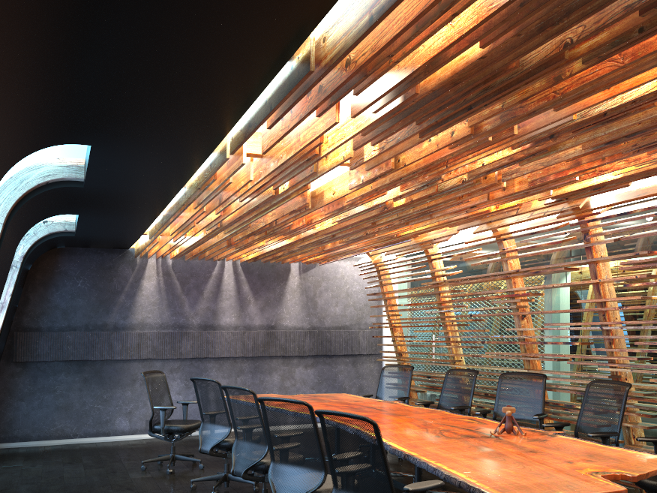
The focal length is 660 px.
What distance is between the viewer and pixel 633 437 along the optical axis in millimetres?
6769

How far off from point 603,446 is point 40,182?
523cm

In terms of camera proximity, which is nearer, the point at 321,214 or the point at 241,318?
the point at 321,214

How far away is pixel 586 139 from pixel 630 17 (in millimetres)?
1733

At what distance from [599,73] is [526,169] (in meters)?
2.04

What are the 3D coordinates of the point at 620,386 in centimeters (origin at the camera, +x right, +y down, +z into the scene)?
(262, 124, 613)

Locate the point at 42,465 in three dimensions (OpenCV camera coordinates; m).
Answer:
(-3.63, 2.75, 8.74)

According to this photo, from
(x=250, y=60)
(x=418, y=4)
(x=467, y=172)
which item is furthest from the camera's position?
(x=467, y=172)

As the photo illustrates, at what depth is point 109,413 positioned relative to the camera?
1075 centimetres

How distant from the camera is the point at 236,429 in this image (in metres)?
6.18

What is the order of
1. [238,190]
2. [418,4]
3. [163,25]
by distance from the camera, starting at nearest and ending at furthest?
[418,4] < [163,25] < [238,190]

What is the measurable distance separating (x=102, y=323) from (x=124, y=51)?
8221 millimetres

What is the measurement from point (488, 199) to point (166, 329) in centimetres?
666

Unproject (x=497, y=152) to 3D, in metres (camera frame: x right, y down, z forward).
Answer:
(1.29, -0.71, 4.97)

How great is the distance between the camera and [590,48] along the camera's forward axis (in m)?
3.06

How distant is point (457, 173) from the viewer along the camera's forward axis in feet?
17.9

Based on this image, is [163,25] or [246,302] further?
[246,302]

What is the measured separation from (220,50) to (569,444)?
388 cm

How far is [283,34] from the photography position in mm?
3211

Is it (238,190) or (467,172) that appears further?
(238,190)

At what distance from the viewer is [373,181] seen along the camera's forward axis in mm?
5662

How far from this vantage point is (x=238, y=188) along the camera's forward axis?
19.4 feet

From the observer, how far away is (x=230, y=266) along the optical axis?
38.6 ft
